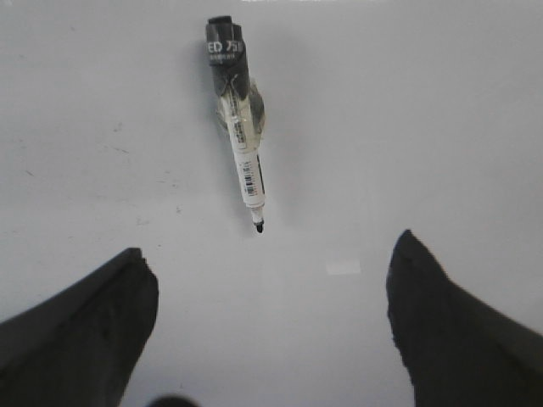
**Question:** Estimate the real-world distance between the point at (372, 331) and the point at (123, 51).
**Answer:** about 28.3cm

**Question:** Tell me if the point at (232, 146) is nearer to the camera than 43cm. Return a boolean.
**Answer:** true

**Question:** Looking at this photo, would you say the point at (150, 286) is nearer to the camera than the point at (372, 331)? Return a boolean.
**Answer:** true

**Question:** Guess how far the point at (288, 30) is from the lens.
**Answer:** about 24.8cm

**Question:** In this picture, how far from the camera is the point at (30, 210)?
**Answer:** about 26.8cm

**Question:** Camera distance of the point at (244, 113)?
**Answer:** about 23.9cm

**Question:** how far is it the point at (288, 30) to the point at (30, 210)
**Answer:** about 19.7cm

